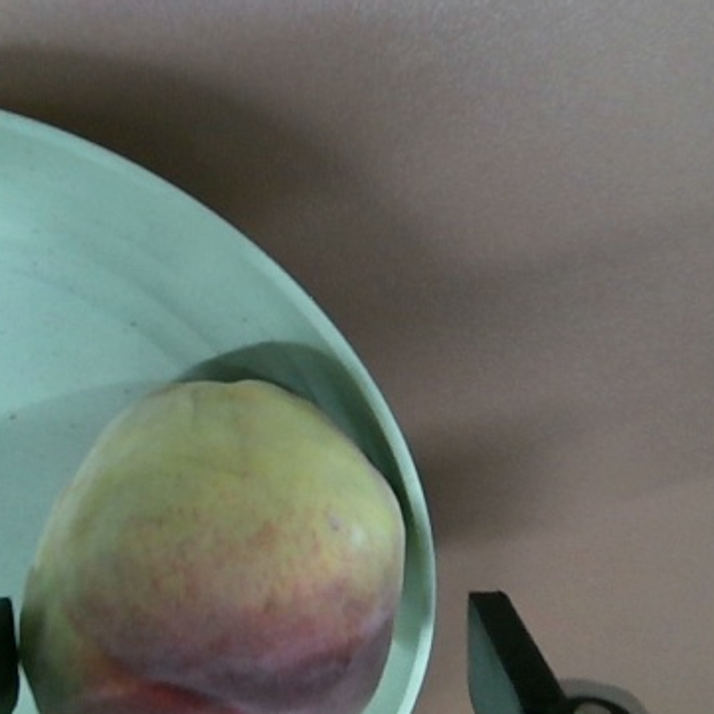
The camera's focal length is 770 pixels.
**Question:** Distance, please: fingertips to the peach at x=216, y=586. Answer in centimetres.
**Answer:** About 4.3 centimetres

